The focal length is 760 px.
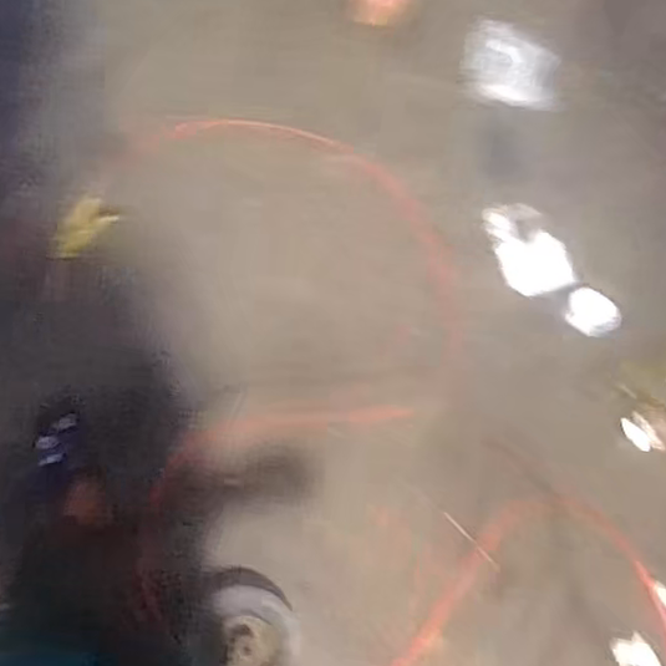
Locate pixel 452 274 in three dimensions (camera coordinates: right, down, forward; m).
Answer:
(0.203, -0.099, 1.471)

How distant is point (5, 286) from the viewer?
132.6 cm

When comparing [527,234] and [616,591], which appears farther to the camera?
[527,234]

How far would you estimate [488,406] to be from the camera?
1.466 meters

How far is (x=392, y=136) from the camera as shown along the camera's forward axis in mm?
1573

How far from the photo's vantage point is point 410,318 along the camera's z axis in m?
1.461

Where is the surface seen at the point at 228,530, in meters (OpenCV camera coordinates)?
(-0.193, 0.369, 1.376)

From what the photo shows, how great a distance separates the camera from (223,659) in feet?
3.929

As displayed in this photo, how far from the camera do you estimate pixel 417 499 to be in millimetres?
1413

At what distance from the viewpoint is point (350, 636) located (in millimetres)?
1341

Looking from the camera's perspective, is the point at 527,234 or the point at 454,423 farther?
the point at 527,234

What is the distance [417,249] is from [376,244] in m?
0.073

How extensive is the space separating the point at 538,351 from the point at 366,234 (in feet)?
1.229

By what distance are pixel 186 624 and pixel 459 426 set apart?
0.606 metres

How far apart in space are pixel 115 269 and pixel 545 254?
79.0cm

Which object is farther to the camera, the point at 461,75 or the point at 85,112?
the point at 461,75

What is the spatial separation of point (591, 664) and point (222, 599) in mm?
653

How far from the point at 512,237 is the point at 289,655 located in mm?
851

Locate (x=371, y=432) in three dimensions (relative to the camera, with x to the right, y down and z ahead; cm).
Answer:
(6.4, 18.7, 143.6)

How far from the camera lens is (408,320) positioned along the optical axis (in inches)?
57.55

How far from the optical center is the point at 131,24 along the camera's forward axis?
4.430 feet
